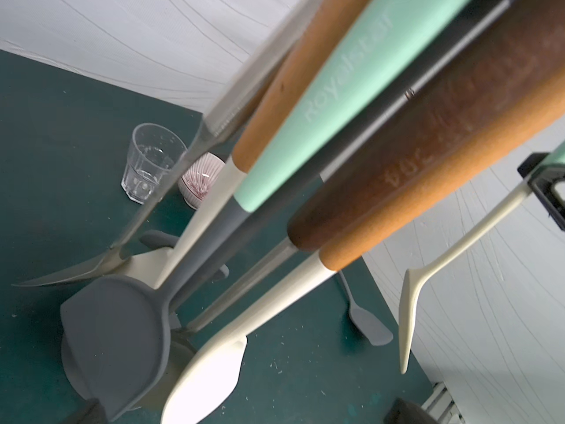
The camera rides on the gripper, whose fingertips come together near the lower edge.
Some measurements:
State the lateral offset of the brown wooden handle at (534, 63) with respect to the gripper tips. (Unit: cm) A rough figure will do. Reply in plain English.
The left/right displacement of the brown wooden handle at (534, 63) relative to the tool tip is 7 cm right.

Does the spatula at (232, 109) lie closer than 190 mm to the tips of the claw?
yes

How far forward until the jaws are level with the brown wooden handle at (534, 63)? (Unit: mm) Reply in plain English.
The forward offset of the brown wooden handle at (534, 63) from the gripper's fingertips along the approach axis is 18 mm.

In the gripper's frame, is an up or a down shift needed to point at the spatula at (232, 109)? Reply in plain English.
In the end effector's frame, the vertical direction toward the spatula at (232, 109) is up.

